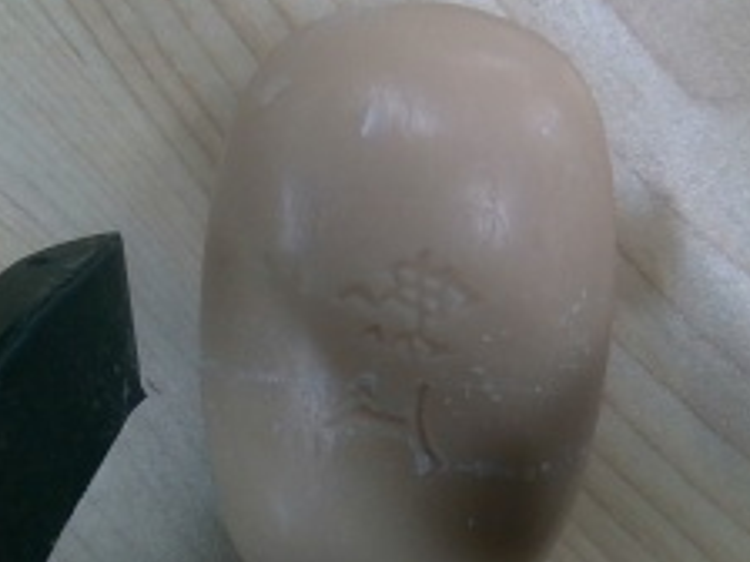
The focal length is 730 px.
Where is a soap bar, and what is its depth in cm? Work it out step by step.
Location: (410, 286)
Edge pixels: (201, 303), (606, 325)
Size in the image = sqrt((606 - 201)^2 + (325 - 303)^2) = 406 px
Real size: about 5.5 cm
Distance from the camera = focal length * real size / size in the image = 730 * 5.5 / 406 = 9.9 cm
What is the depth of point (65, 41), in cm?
11.2
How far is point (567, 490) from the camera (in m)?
0.102
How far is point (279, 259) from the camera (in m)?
0.092
